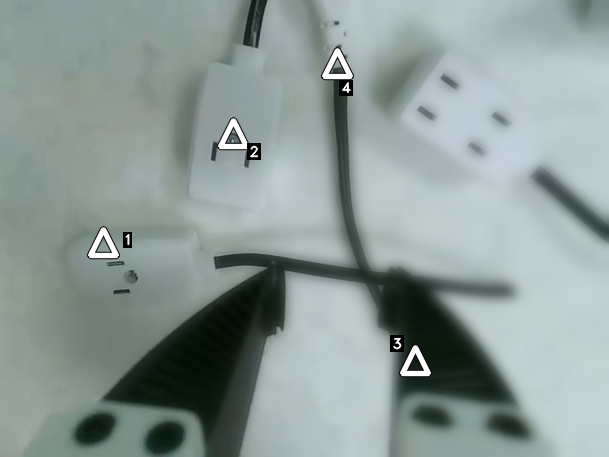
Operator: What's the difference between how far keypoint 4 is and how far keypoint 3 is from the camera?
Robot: about 61 mm
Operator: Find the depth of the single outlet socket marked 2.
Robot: about 152 mm
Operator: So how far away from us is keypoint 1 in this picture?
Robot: about 169 mm
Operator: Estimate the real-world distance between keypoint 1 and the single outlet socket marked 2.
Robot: about 68 mm
